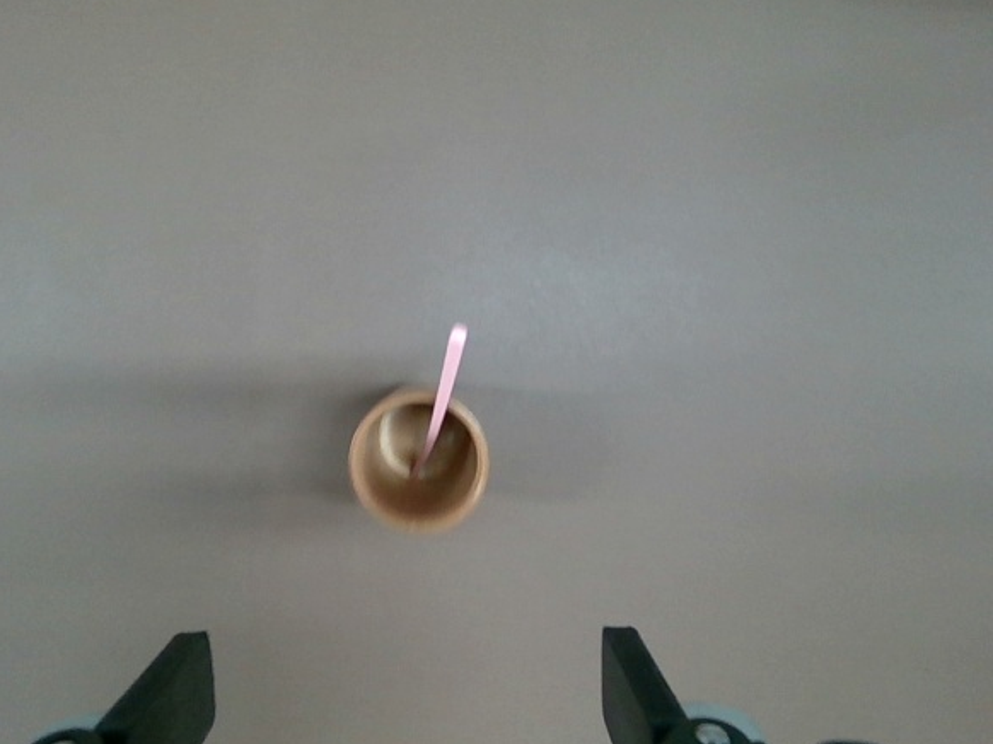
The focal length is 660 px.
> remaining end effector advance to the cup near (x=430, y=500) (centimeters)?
27.3 centimeters or so.
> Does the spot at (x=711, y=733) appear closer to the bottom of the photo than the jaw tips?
Yes.
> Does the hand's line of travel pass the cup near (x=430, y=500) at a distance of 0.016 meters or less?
No
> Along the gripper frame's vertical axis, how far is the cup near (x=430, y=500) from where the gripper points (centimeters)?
It's 3.9 centimeters down in the gripper's frame.
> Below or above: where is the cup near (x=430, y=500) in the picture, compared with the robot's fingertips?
In the picture, the cup near (x=430, y=500) is above the robot's fingertips.
